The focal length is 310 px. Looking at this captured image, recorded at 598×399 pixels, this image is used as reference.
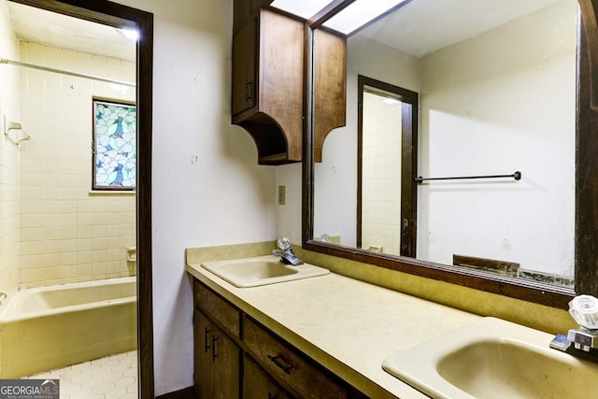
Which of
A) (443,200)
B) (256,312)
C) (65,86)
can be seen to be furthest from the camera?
(65,86)

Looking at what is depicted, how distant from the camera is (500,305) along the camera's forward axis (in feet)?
2.96

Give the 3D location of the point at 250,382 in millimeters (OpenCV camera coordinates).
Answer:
(-172, 654, 1096)

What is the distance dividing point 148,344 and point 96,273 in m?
1.72

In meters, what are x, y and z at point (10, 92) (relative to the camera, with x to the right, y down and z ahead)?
(-2.19, -0.82, 2.33)

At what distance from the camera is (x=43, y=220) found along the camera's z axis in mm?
2693

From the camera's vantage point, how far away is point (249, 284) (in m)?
1.23

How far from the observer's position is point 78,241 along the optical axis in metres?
2.82

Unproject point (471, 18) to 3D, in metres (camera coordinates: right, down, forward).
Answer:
(0.74, -0.78, 1.32)

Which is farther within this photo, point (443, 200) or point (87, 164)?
point (87, 164)

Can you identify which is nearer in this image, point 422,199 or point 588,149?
point 588,149

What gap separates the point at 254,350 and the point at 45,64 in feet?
10.00

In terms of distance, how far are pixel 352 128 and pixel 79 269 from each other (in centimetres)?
277

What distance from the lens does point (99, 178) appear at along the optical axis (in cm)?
291

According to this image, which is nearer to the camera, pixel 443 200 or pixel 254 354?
pixel 254 354

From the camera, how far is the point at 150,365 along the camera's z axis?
5.21 feet

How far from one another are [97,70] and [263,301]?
2.93 metres

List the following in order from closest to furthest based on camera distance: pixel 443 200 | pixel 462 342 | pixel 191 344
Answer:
1. pixel 462 342
2. pixel 443 200
3. pixel 191 344

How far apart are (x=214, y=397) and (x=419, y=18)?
2018 millimetres

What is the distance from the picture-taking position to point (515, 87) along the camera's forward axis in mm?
1221

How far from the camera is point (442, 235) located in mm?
1336

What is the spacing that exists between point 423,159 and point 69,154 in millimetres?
2986

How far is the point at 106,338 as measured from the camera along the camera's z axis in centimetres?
230
